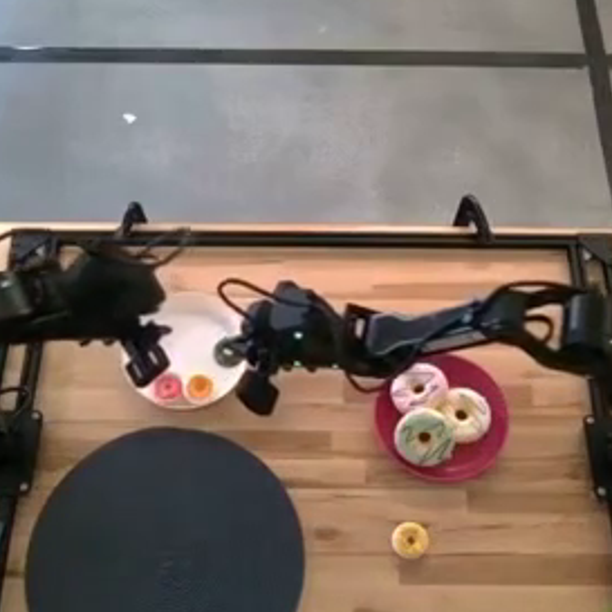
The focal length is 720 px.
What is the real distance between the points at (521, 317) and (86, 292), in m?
0.468
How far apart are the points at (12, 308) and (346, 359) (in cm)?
38.6
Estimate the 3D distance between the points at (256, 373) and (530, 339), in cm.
36.3
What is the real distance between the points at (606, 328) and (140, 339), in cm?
54.8
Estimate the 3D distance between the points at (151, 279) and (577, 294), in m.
0.487
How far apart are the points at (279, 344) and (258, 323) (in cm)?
4.0
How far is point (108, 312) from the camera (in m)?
0.852
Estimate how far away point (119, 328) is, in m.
0.880
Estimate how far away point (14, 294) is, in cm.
75.0
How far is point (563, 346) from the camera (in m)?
0.748
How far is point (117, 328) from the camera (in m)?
0.877
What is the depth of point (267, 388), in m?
0.964
